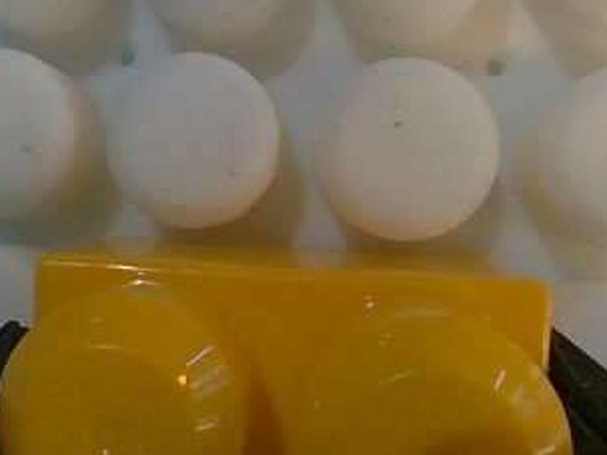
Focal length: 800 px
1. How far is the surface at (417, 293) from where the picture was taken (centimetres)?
approx. 9.0 centimetres
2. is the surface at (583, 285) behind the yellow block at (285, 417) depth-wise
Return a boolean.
true
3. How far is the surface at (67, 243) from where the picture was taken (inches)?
approx. 5.1 inches
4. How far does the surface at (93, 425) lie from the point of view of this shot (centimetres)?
approx. 7.6 centimetres
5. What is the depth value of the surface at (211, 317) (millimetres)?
approx. 86 millimetres
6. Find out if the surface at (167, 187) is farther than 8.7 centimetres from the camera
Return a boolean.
true
